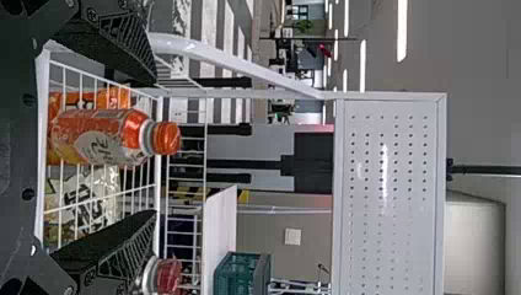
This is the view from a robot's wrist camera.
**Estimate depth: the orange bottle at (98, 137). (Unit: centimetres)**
~28.5 centimetres.

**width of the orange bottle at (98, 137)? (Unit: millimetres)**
~60 millimetres.

